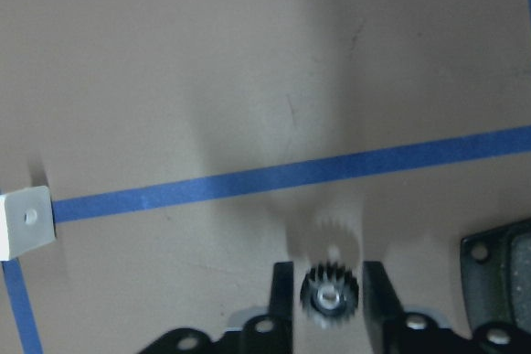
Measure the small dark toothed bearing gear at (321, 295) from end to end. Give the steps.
Physical span: about 2.2 cm
Edge pixels: (301, 295), (357, 295)
Span in pixels = 357 - 301 = 56 px
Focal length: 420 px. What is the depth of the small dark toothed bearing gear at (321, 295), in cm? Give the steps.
Depth = focal length * physical span / span in pixels = 420 * 2.2 / 56 = 16.5 cm
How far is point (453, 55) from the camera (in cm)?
16.4
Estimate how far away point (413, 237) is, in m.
0.174
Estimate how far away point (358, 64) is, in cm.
16.8
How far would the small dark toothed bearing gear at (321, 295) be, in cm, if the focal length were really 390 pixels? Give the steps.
Depth = focal length * physical span / span in pixels = 390 * 2.2 / 56 = 15.3 cm
